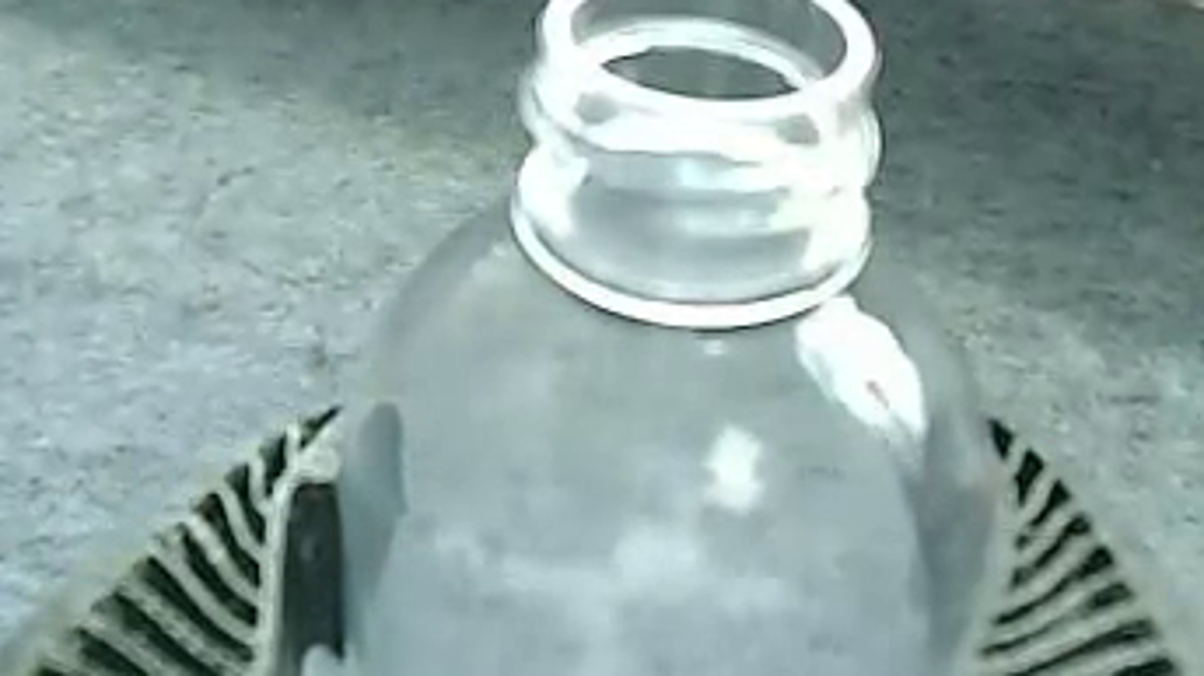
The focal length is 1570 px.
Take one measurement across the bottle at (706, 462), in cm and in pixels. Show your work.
Actual size ≈ 4.3 cm
Edge pixels: (344, 462), (992, 462)
Apparent size = 992 - 344 = 648 px
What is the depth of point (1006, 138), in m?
0.390
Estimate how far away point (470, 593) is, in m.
0.099
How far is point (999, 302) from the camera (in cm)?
33.8
